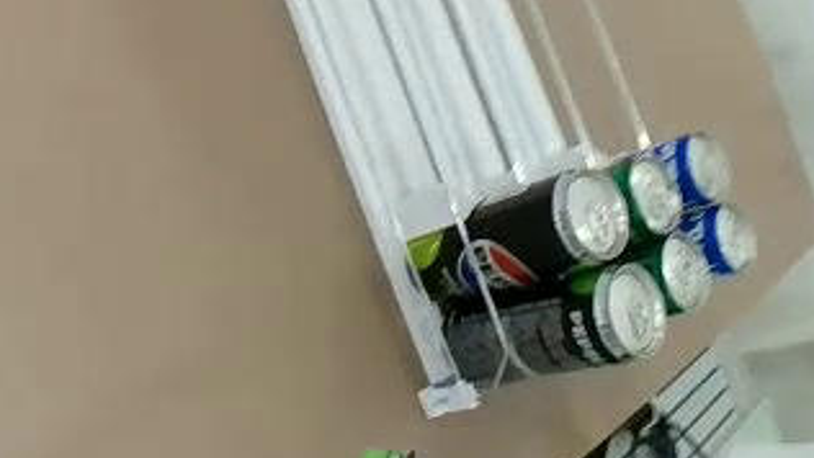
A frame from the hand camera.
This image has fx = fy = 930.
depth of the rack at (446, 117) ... 653 millimetres
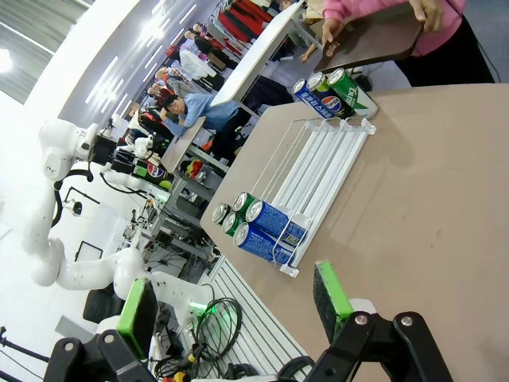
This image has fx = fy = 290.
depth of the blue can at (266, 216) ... 563 millimetres
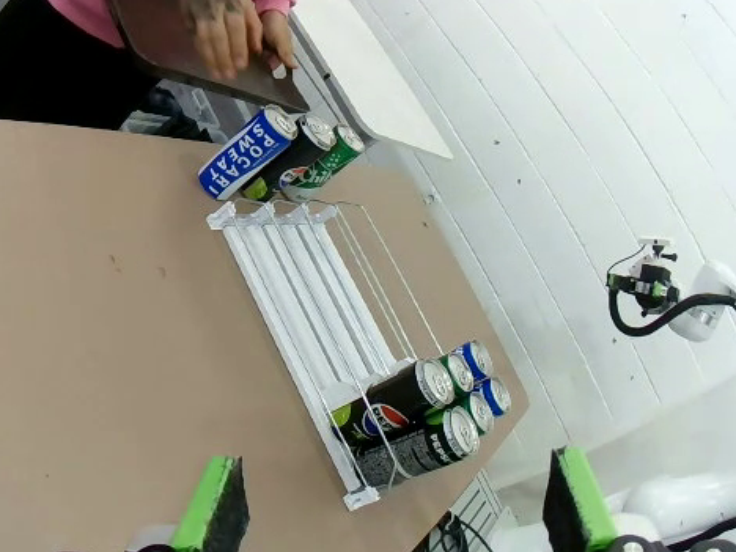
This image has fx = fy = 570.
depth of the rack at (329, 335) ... 722 millimetres
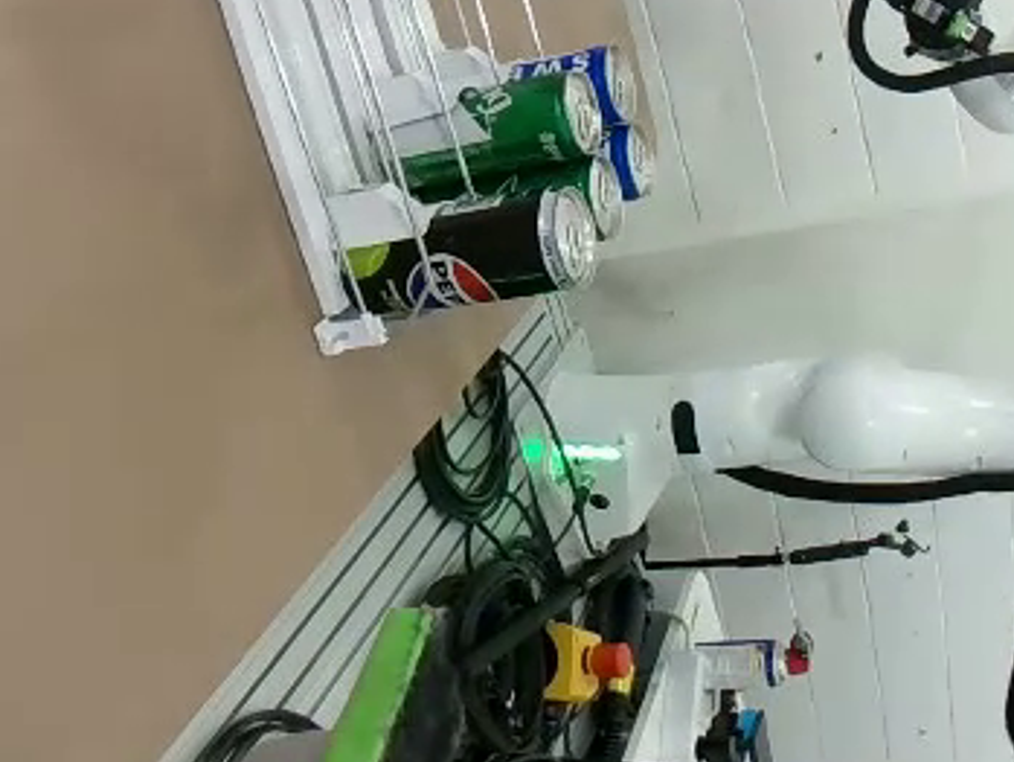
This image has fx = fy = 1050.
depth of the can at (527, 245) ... 527 millimetres
